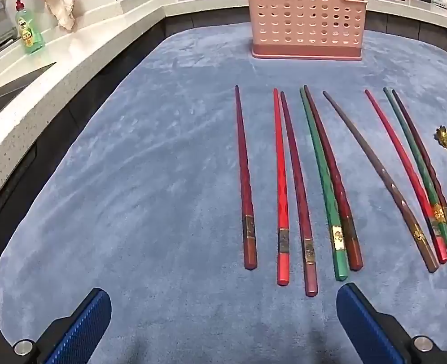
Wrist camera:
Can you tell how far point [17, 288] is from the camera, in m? Somewhere near 0.18 meters.
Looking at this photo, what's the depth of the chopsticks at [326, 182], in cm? Its depth is about 21 centimeters.
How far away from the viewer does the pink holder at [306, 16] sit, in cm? 35 centimeters or so.
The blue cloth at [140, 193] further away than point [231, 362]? Yes.
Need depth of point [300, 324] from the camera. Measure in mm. Roughly 145 millimeters from the viewpoint.
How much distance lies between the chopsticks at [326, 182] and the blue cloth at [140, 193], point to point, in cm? Around 16 centimeters.
